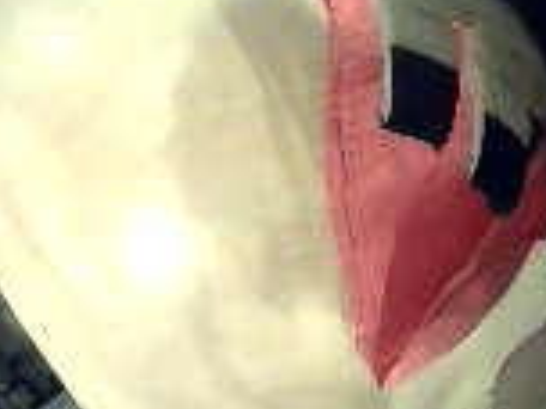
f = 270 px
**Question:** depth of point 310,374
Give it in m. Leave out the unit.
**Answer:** 0.204

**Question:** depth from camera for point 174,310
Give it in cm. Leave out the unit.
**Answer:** 17.0

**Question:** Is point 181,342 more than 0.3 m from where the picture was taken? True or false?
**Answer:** false

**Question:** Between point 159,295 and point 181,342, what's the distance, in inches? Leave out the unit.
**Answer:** 1.7

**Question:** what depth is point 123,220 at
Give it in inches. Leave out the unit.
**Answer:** 6.0

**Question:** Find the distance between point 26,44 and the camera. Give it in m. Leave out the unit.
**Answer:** 0.119

